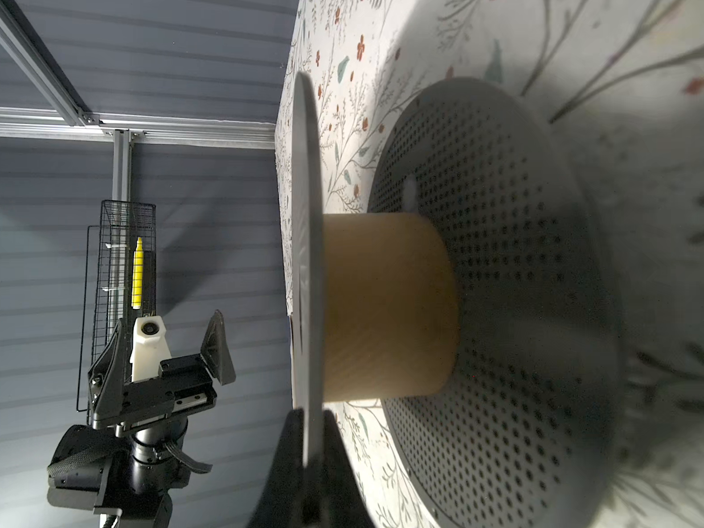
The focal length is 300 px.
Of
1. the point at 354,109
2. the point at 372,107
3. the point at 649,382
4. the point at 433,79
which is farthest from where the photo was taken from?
the point at 354,109

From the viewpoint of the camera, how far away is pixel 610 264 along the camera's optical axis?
101 millimetres

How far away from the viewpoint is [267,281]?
28.91 inches

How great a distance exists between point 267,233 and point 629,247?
727 mm

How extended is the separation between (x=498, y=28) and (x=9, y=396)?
35.16 inches

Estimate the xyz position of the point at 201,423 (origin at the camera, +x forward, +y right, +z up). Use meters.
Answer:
(0.633, -0.335, -0.331)

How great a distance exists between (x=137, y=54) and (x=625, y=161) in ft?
2.37

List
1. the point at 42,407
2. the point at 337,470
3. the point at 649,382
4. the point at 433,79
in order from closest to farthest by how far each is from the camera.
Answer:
the point at 337,470, the point at 649,382, the point at 433,79, the point at 42,407

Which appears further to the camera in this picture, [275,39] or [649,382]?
[275,39]

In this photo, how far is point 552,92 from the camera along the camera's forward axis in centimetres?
11.3

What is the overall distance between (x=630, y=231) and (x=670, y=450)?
0.180ft

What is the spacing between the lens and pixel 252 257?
2.398 feet

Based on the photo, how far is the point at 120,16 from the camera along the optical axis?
44.0 centimetres

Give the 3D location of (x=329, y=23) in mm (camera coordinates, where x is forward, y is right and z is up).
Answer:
(319, -27, 245)

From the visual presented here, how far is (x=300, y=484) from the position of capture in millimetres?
65

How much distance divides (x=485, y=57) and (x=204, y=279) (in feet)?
2.27

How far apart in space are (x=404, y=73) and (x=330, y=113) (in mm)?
155

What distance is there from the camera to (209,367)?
1.152 ft

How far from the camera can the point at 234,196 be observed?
0.74 m

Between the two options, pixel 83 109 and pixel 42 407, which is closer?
pixel 42 407

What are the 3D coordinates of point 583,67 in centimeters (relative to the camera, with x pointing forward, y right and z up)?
(10.4, 7.2, 5.8)

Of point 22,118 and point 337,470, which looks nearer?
point 337,470

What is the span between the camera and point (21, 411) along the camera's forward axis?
515mm
